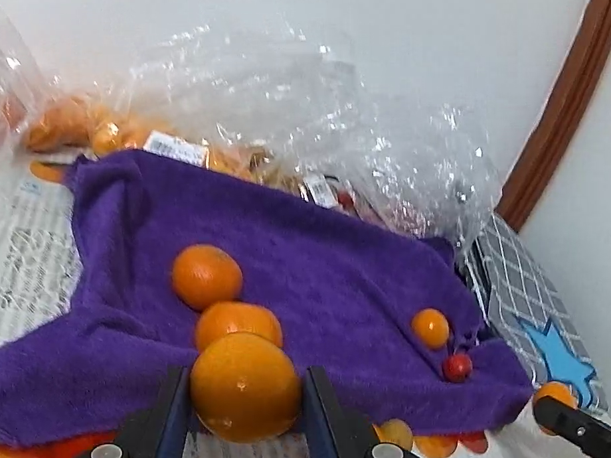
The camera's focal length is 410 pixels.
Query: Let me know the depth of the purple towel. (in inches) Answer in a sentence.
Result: I'd say 13.5 inches.
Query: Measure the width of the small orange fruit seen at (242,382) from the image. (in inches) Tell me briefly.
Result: About 1.2 inches across.
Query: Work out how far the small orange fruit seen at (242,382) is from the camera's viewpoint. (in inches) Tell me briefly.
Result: 4.2 inches from the camera.
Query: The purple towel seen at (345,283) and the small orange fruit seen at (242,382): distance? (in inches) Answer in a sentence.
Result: I'd say 9.9 inches.
